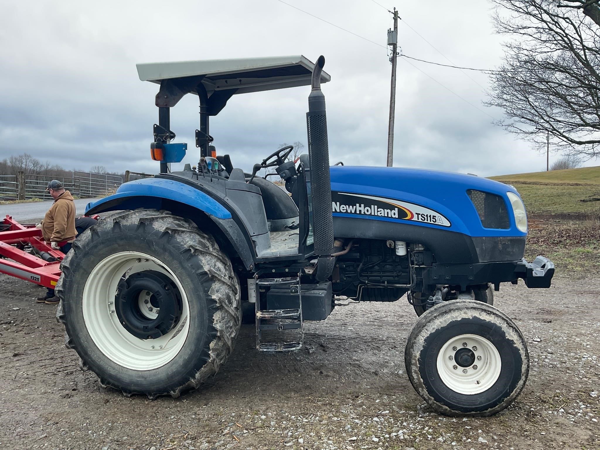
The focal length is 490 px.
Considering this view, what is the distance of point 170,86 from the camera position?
358 centimetres

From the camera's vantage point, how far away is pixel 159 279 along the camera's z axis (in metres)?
3.33

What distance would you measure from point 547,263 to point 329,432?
2044 millimetres

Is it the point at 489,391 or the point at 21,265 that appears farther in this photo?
the point at 21,265

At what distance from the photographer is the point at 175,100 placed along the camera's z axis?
3.61 m

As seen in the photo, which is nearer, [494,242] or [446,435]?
[446,435]

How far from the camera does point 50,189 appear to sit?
6.74 metres

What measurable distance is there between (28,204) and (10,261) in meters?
16.1

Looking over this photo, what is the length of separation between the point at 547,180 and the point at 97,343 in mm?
42653

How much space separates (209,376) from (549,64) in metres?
14.1

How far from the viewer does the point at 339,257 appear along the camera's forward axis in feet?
12.2

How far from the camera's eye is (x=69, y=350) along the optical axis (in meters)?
4.32

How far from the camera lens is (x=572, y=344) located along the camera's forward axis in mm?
4492

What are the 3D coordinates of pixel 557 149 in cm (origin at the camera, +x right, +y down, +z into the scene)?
(791, -231, 1495)

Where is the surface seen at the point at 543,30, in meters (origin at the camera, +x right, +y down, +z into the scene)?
(7.13, -5.69, 14.24)

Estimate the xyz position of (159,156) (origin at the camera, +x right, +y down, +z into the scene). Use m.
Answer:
(-1.04, -0.50, 3.60)

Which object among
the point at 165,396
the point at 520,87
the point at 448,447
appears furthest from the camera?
the point at 520,87

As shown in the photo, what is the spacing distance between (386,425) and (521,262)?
1557mm

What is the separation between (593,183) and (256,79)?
3279cm

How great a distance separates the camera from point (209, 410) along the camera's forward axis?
10.2 ft

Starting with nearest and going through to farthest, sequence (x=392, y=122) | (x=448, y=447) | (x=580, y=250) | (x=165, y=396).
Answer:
(x=448, y=447) → (x=165, y=396) → (x=580, y=250) → (x=392, y=122)

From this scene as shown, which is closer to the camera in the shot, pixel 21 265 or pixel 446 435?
pixel 446 435

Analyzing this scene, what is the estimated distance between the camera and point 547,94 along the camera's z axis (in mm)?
14148
